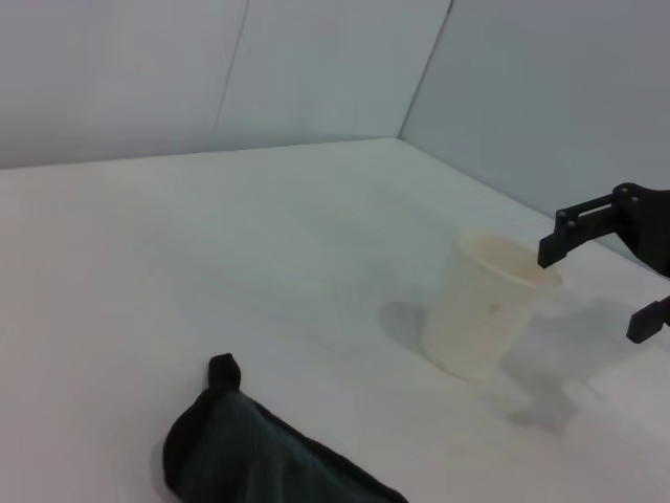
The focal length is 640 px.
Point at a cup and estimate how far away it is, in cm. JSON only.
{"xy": [484, 310], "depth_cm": 38.1}
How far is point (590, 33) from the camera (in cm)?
76.3
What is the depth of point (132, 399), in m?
0.290
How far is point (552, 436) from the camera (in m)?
0.395
